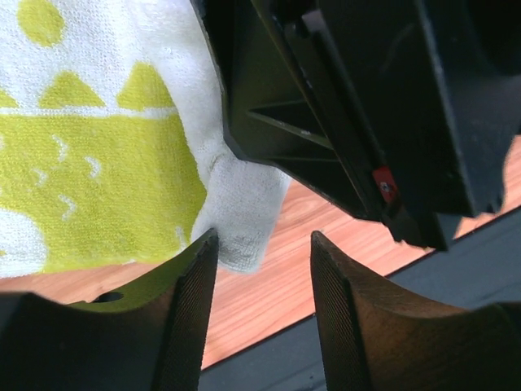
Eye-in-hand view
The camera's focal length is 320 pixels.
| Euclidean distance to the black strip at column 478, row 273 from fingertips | 6.3 inches |
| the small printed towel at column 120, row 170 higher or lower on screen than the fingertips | higher |
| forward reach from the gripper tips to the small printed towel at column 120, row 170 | 0.7 inches |
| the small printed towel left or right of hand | left |
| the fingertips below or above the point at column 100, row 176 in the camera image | below |
